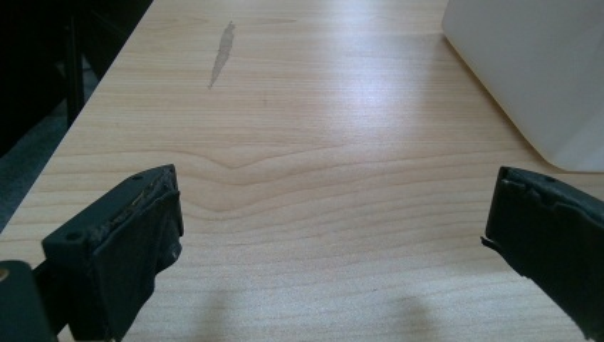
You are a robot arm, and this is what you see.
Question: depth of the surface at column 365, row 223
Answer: 5.3 in

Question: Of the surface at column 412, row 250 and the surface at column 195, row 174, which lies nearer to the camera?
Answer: The surface at column 412, row 250

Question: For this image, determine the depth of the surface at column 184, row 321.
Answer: 4.2 in

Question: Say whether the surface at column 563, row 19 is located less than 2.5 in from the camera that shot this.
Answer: No

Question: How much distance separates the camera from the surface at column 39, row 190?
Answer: 5.5 in

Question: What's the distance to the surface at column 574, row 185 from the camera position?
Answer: 5.9 in

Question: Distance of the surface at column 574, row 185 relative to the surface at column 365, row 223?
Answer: 4.3 in

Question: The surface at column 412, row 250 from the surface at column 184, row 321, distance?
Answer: 3.6 in

